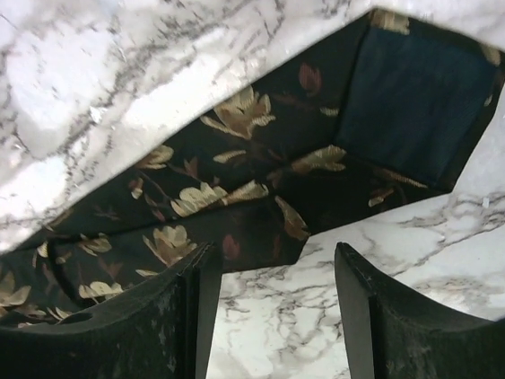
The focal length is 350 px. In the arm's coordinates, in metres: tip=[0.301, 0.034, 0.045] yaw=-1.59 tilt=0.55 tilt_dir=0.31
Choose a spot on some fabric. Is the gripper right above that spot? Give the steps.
Fabric: at (368, 126)
Where the gripper would land: (289, 225)
Offset right in the picture ≈ 0.035 m
Offset up in the picture ≈ 0.049 m
Picture right, in the arm's axes = (cos(yaw), sin(yaw)) = (cos(-1.59), sin(-1.59)) = (-0.019, -1.000)
Picture up, in the arm's axes = (-sin(yaw), cos(yaw)) = (1.000, -0.019)
Move = offset right × picture right + offset up × picture up = 0.035 × (-0.019, -1.000) + 0.049 × (1.000, -0.019) = (0.048, -0.036) m
Target = tip + move = (0.301, 0.034) + (0.048, -0.036) = (0.349, -0.002) m
Length of the move = √(0.048² + (-0.036)²) = 0.060 m
Lined up (within 0.02 m)? 0.060 ≥ 0.02, so no
